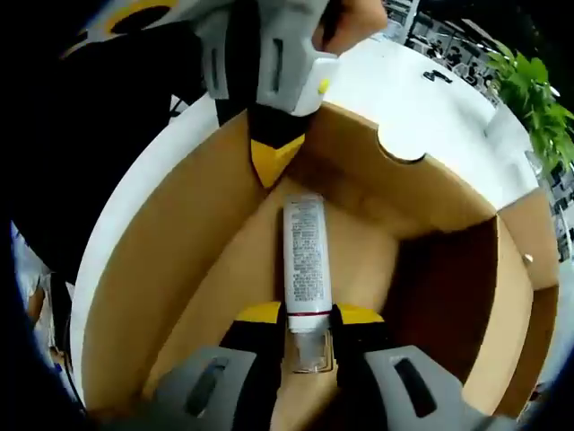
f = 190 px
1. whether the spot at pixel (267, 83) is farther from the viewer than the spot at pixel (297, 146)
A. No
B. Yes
A. No
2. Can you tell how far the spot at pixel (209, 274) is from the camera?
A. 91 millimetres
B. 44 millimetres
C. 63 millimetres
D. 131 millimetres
D. 131 millimetres
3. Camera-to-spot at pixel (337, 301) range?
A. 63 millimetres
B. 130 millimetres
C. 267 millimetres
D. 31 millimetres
B. 130 millimetres
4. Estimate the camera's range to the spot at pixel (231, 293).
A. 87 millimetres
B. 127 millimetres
B. 127 millimetres
